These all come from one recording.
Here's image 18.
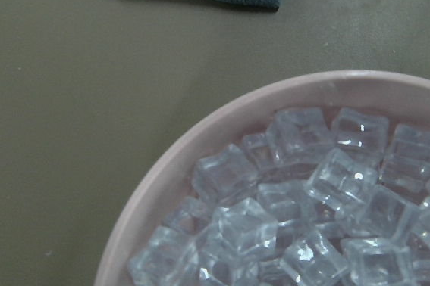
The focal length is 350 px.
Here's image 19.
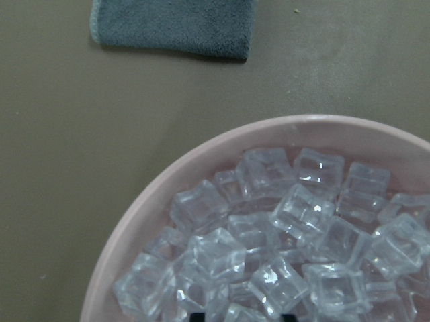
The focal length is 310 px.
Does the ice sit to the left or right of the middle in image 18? right
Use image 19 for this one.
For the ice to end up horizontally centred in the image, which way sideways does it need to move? left
